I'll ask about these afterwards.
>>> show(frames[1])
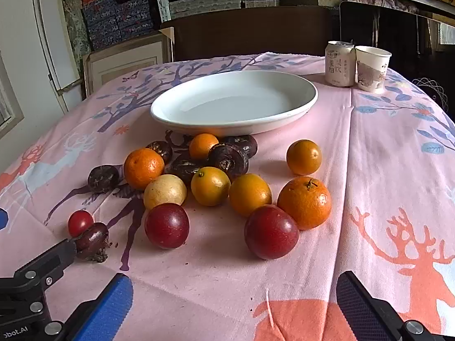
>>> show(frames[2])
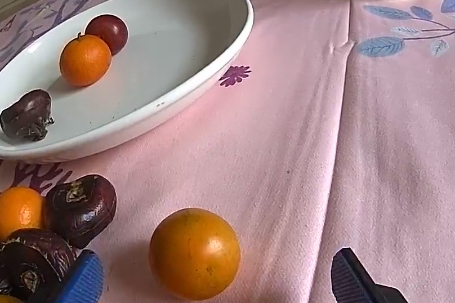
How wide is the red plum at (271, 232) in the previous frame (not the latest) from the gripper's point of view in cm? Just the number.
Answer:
4.1
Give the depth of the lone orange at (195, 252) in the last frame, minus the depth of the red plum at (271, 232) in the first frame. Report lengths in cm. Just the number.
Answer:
-5.2
